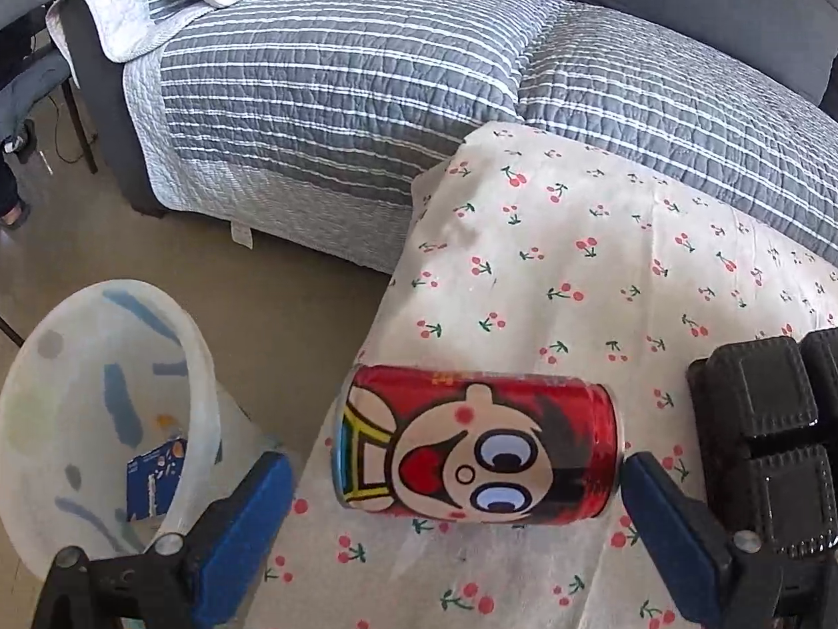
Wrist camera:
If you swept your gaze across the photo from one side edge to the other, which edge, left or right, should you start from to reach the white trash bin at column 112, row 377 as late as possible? right
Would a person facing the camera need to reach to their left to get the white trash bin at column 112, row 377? no
